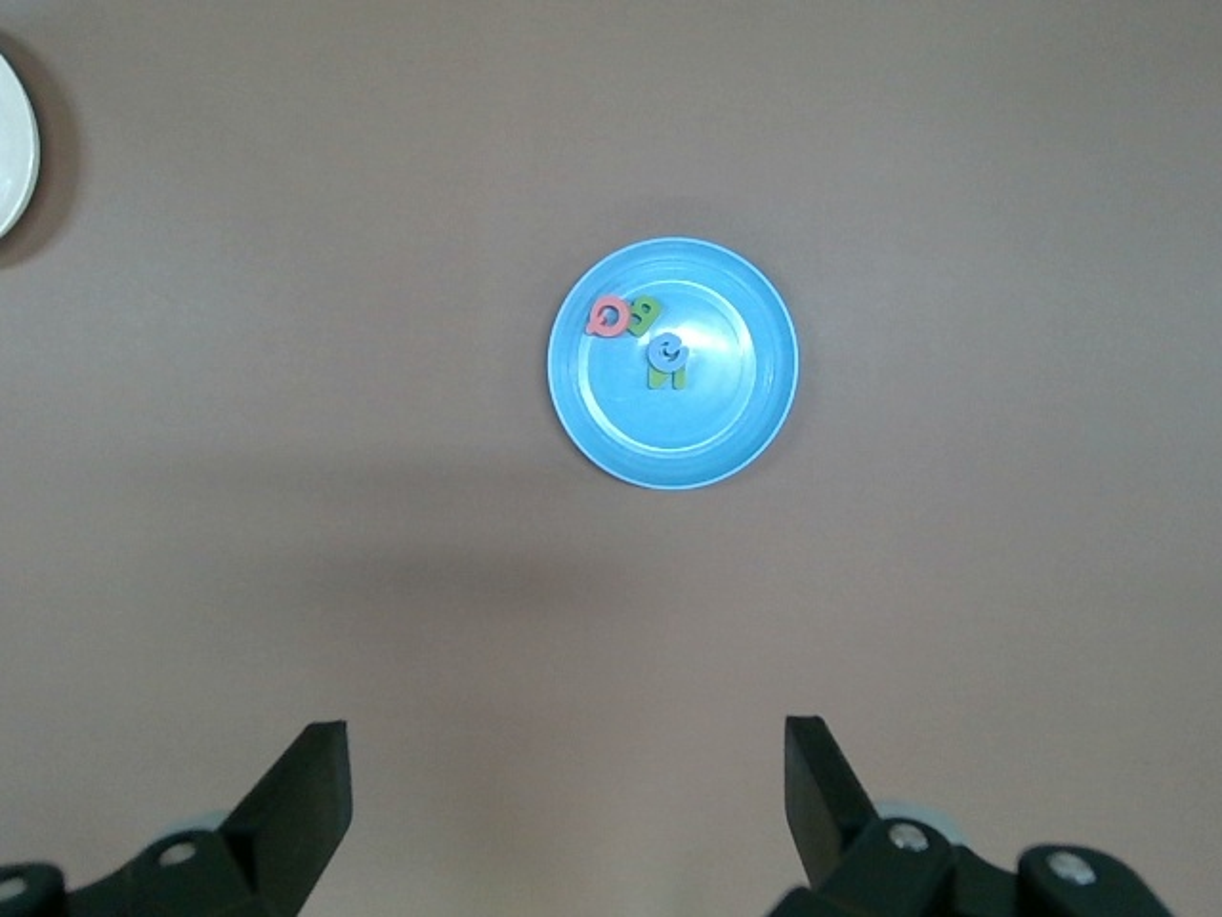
**Question:** From this photo, how wide is the blue plate (inches)? If it isn't there, say "N/A".
**Answer:** approximately 7.8 inches

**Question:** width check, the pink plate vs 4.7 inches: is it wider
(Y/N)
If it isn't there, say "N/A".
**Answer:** N/A

